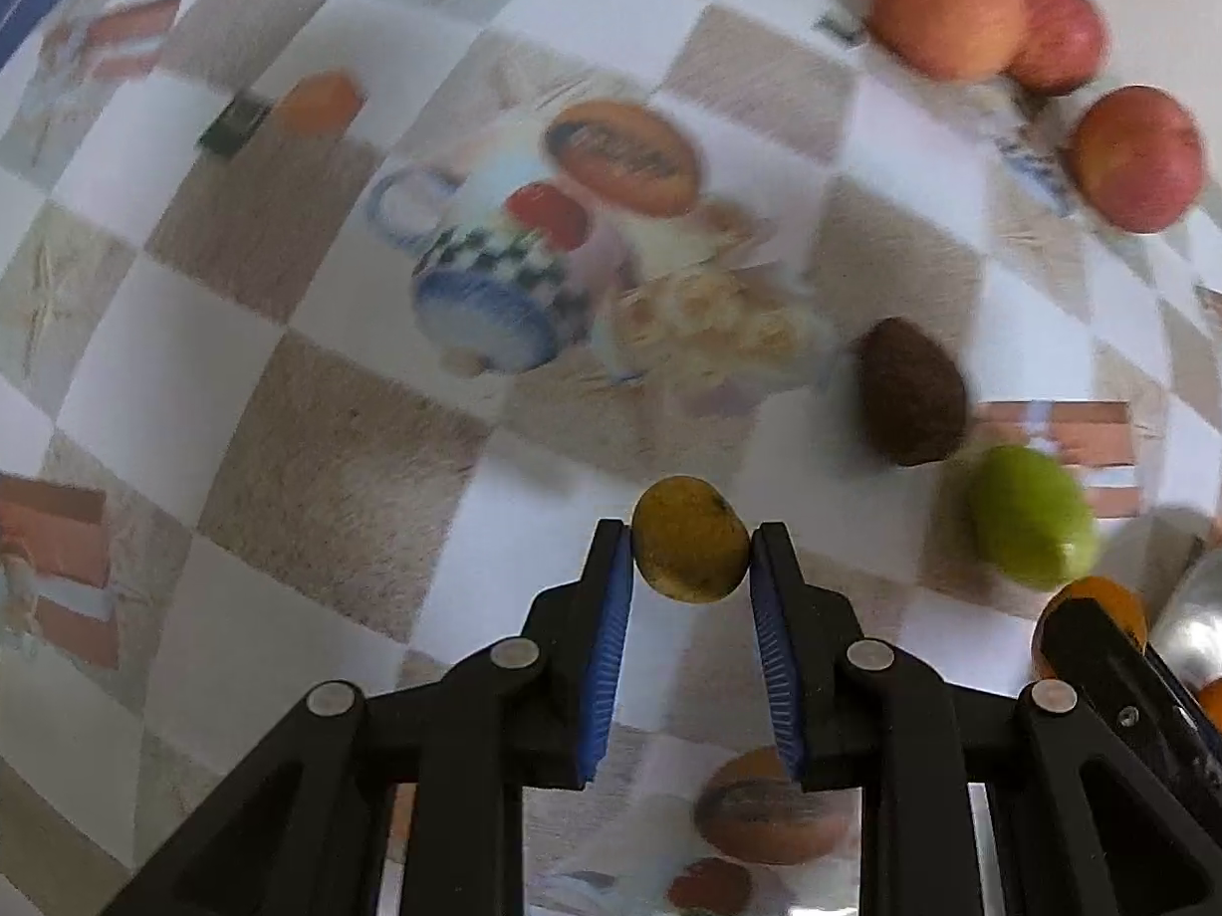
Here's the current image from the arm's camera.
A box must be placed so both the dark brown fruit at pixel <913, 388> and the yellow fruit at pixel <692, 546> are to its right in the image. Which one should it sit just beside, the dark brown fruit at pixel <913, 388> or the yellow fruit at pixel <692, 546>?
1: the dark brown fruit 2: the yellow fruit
2
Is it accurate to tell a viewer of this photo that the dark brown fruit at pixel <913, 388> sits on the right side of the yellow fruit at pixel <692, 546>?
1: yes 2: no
1
